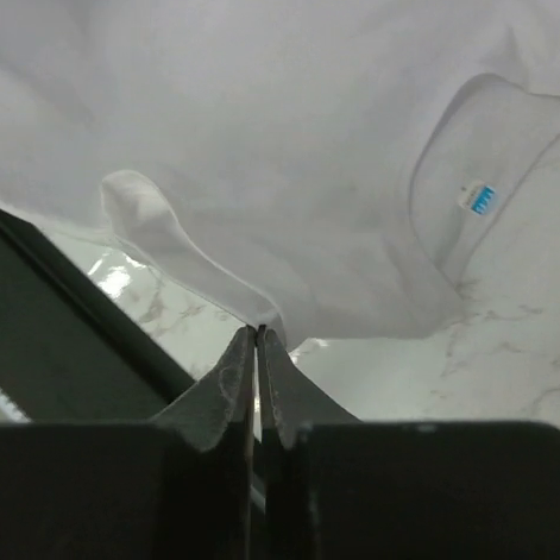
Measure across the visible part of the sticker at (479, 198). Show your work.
Real size ≈ 2.5 cm
Opposite edges: (462, 190), (491, 204)
Apparent size = sqrt((491 - 462)^2 + (204 - 190)^2) = 32 px
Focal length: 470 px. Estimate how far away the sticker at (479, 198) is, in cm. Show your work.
Distance = focal length * real size / apparent size = 470 * 2.5 / 32 = 36.7 cm
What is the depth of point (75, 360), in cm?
43.2
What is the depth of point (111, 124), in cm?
39.7
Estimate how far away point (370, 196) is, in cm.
37.5
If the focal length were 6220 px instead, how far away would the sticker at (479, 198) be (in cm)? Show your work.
Distance = focal length * real size / apparent size = 6220 * 2.5 / 32 = 485.9 cm
